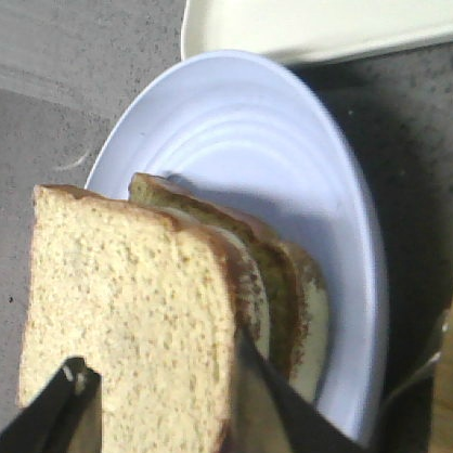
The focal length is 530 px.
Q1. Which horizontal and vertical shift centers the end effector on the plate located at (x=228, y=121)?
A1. right 2.9 cm, up 4.0 cm

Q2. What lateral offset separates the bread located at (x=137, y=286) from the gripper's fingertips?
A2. left 0.9 cm

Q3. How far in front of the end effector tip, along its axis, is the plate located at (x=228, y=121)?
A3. 14.0 cm

